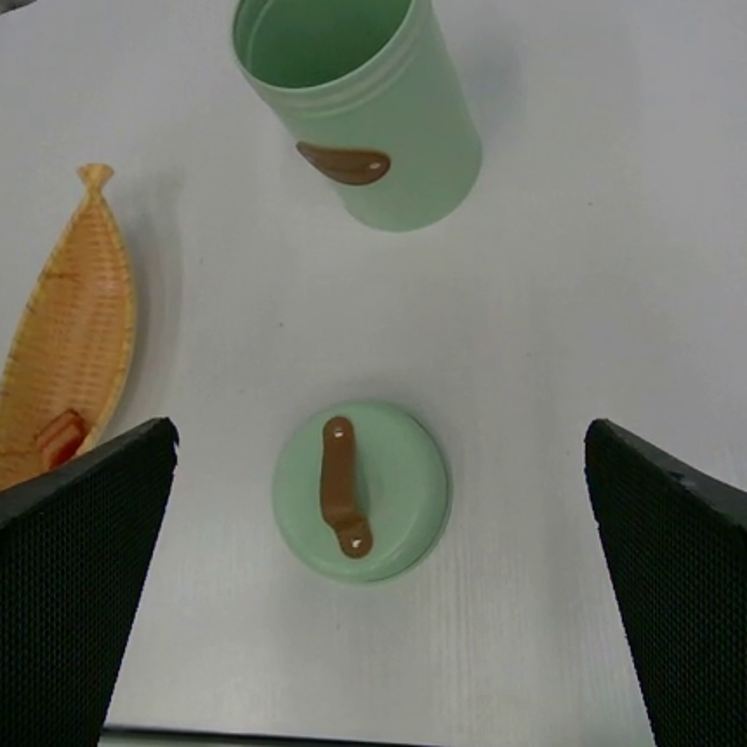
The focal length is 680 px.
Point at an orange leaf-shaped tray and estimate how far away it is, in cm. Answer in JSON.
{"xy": [68, 360], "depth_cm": 50.8}
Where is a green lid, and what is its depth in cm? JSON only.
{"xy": [384, 499], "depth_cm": 38.5}
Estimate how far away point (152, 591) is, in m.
0.440
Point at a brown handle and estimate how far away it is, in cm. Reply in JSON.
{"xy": [343, 513], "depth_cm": 37.2}
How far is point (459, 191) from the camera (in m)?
0.447
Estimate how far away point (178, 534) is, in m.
0.447
